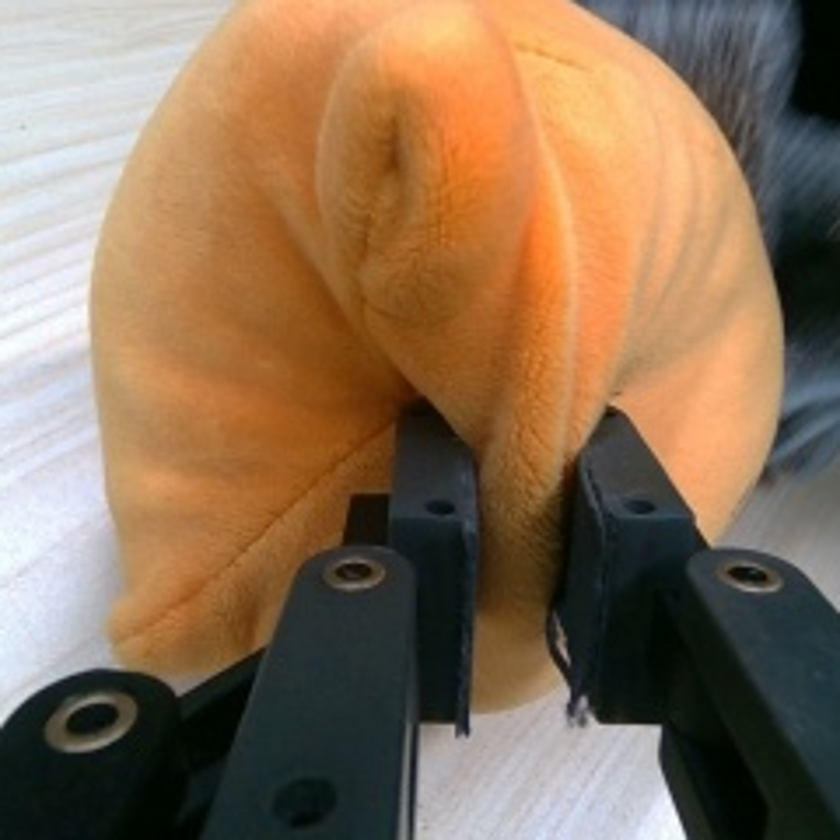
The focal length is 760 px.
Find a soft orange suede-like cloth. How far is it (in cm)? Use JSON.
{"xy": [432, 218], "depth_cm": 7.6}
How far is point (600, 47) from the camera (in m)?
0.088
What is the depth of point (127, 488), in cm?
11.0
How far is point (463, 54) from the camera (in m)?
0.073
